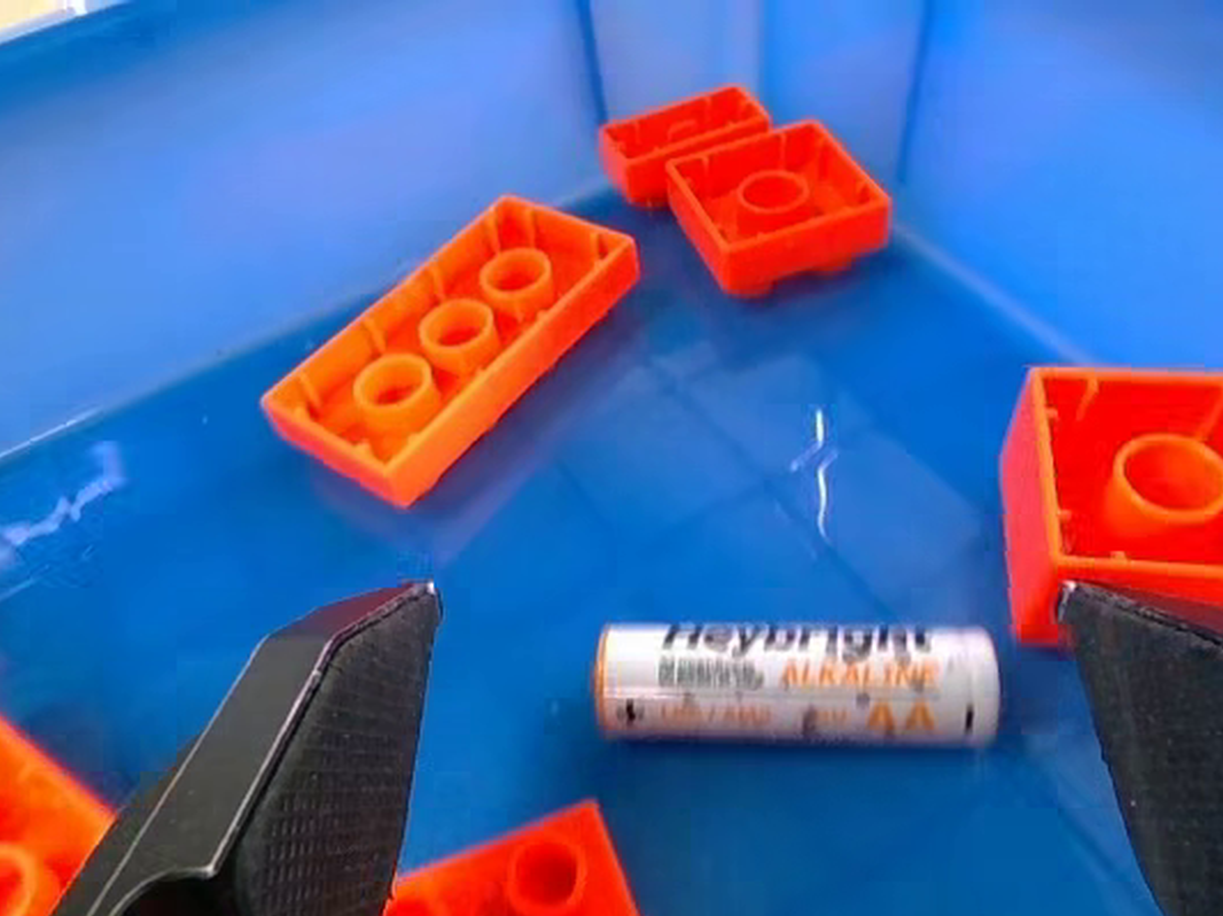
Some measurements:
1. What distance is the battery from the camera at?
1) 0.23m
2) 0.12m
2) 0.12m
2. What's the span of the battery along its longest direction? Report lengths in m. No need to be exact.
0.05m
